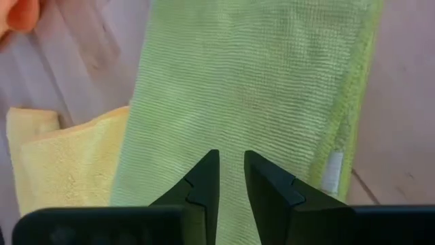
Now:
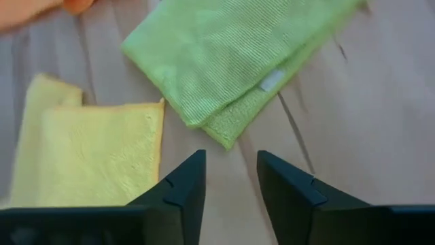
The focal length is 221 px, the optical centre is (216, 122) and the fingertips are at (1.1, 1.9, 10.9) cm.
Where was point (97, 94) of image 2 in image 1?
[71, 113]
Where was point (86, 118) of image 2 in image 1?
[66, 141]
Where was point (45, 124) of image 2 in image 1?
[28, 159]
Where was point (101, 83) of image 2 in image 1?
[71, 100]
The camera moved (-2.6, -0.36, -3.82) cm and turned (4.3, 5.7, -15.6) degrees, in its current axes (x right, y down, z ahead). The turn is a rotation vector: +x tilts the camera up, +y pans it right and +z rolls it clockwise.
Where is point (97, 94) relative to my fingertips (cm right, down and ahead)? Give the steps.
In image 1: (71, 113)
Lens distortion: small
Corrected for the turn = (71, 113) rotated by (-4.3, -5.7, 15.6) degrees = (45, 85)
Shift in x = 45 − 97 = -52 px
Pixels from centre = 45 − 216 = -171 px
Depth = (focal length × move right − pixels from centre × move ahead) ÷ shift = (221 × (-2.6) − (-171) × (-3.82)) ÷ (-52) = (-574.6 − 653.22) ÷ (-52) = -1227.82 ÷ (-52) = 23.6 cm
Right of the camera = (x − centre x) × depth ÷ focal length = (97 − 216) × 23.6 ÷ 221 = -12.7 cm
Down from the camera = (y − centre y) × depth ÷ focal length = (94 − 122) × 23.6 ÷ 221 = -3.0 cm
From the fingertips = (right, down, depth) − fingertips = (-12.7, -3.0, 23.6) − (1.1, 1.9, 10.9) = (-13.8, -4.9, 12.7) cm
If I closed now, would that point be between the fingertips? no
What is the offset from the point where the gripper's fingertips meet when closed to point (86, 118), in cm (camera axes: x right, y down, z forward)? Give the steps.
In image 1: (66, 141)
Lens distortion: small
Corrected for the turn = (66, 141) rotated by (-4.3, -5.7, 15.6) degrees = (29, 112)
Shift in x = 29 − 86 = -57 px
Pixels from centre = 29 − 216 = -187 px
Depth = (focal length × move right − pixels from centre × move ahead) ÷ shift = (221 × (-2.6) − (-187) × (-3.82)) ÷ (-57) = (-574.6 − 714.34) ÷ (-57) = -1288.94 ÷ (-57) = 22.6 cm
Right of the camera = (x − centre x) × depth ÷ focal length = (86 − 216) × 22.6 ÷ 221 = -13.3 cm
Down from the camera = (y − centre y) × depth ÷ focal length = (118 − 122) × 22.6 ÷ 221 = -0.4 cm
From the fingertips = (right, down, depth) − fingertips = (-13.3, -0.4, 22.6) − (1.1, 1.9, 10.9) = (-14.4, -2.3, 11.7) cm
If I closed now, would that point be between the fingertips? no
